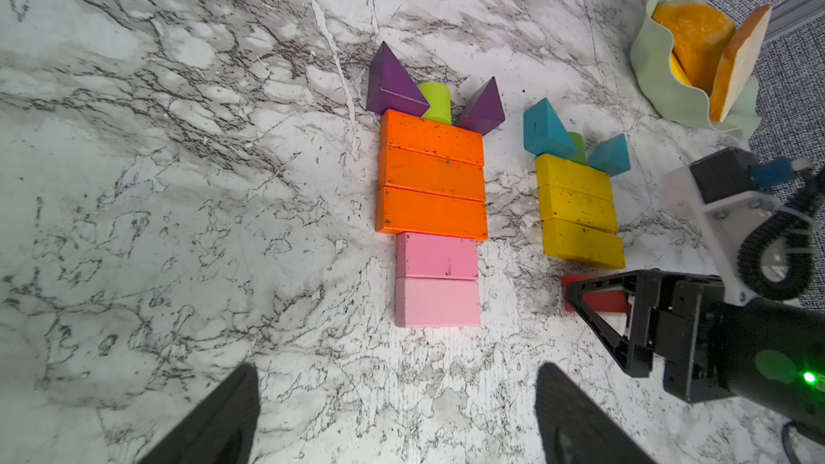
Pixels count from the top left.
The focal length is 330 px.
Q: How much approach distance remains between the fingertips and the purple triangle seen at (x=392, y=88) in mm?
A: 183 millimeters.
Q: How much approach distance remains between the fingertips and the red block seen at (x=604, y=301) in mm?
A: 121 millimeters.
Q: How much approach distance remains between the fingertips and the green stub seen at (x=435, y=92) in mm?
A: 213 millimeters.
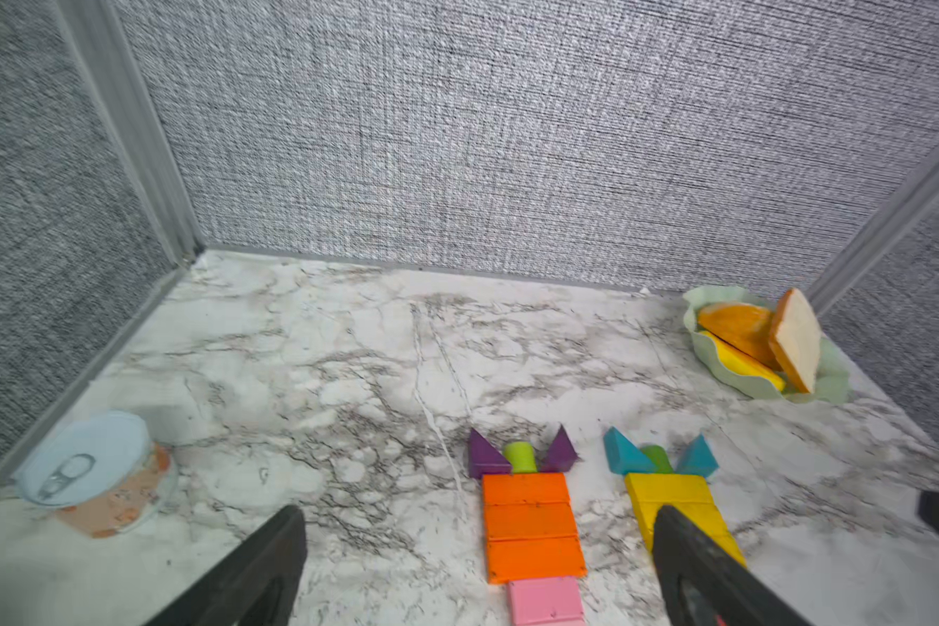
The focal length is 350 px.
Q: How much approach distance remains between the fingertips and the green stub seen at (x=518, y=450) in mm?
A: 219 millimeters.
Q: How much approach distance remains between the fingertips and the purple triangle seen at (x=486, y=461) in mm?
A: 196 millimeters.
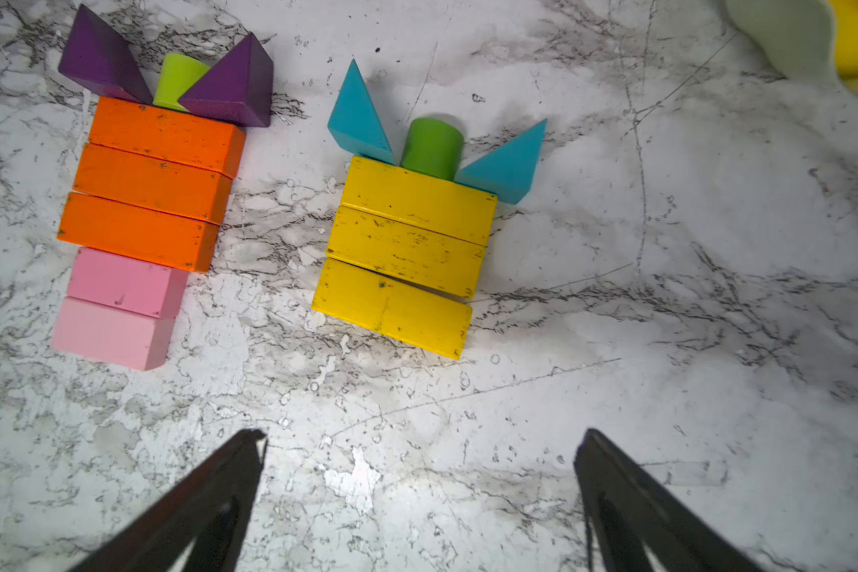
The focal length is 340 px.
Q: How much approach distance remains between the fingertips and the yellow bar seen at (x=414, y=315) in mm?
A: 100 millimeters.
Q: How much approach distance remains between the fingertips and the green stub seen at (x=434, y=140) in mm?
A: 150 millimeters.
